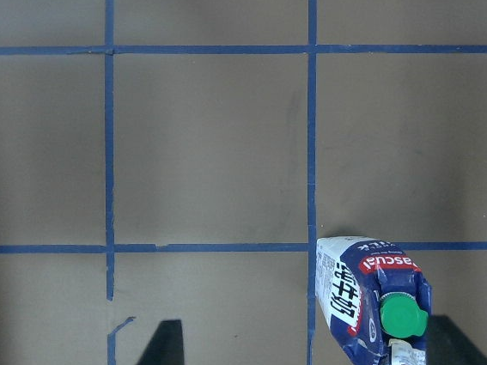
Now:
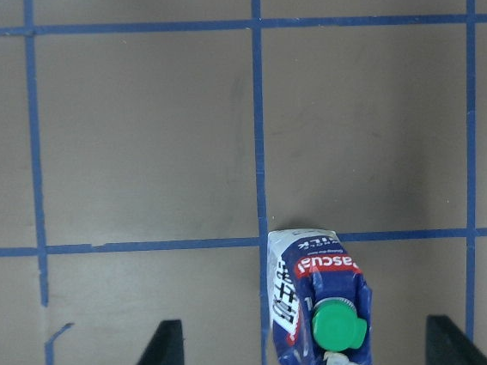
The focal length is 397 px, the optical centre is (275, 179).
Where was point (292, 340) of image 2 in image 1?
[354, 331]
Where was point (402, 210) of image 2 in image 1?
[441, 222]
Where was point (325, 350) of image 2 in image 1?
[390, 337]
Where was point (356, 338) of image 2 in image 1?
[418, 327]
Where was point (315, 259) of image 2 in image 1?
[379, 258]
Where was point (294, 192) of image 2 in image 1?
[342, 202]
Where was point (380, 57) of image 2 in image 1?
[424, 81]
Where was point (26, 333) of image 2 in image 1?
[90, 325]
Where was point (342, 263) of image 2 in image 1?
[403, 262]
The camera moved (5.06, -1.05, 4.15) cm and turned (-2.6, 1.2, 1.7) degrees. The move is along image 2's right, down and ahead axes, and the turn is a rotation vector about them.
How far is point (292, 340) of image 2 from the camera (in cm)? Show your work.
Same point in image 1: (354, 331)
Lens distortion: small
With the camera's turn undone = (354, 331) rotated by (2.6, -1.2, -1.7) degrees = (348, 308)
Disparity in x = 348 - 292 = 56 px
Pixels from centre = 348 - 275 = 73 px
Depth = (focal length * move right - pixels from centre * move ahead) / disparity = (397 * 5.06 - 73 * 4.15) / 56 = (2008.82 - 302.95) / 56 = 1705.87 / 56 = 30.5 cm
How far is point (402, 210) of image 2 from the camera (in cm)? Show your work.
Same point in image 1: (441, 222)
Lens distortion: small
With the camera's turn undone = (441, 222) rotated by (2.6, -1.2, -1.7) degrees = (432, 199)
Disparity in x = 432 - 402 = 30 px
Pixels from centre = 432 - 275 = 157 px
Depth = (focal length * move right - pixels from centre * move ahead) / disparity = (397 * 5.06 - 157 * 4.15) / 30 = (2008.82 - 651.55) / 30 = 1357.27 / 30 = 45.2 cm
